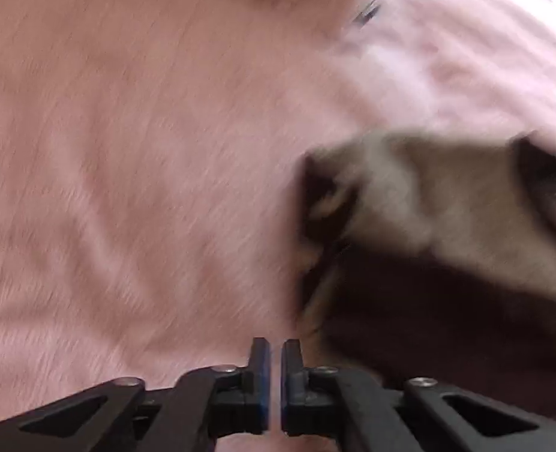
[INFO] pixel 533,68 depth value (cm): 36.6
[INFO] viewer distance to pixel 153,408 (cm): 8.3
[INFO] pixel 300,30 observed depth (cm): 30.8
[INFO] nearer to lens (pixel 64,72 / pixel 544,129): pixel 64,72
